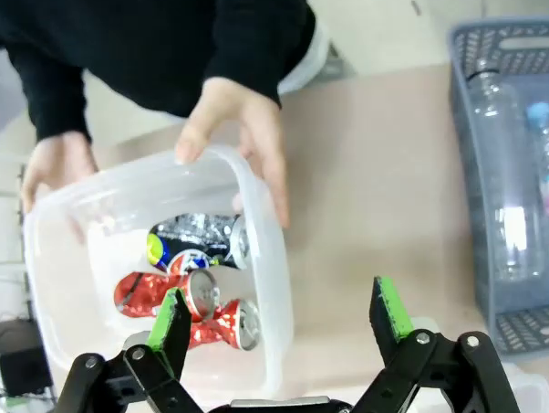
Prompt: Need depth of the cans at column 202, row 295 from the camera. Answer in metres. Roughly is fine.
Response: approx. 0.30 m

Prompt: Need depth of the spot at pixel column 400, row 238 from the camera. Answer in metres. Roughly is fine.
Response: approx. 0.37 m

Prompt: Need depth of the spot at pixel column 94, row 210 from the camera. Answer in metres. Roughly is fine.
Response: approx. 0.36 m

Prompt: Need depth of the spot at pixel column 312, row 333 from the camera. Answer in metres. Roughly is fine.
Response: approx. 0.40 m

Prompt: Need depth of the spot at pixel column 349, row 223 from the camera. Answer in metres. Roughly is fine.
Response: approx. 0.40 m

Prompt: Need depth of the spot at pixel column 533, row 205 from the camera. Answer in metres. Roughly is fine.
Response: approx. 0.31 m

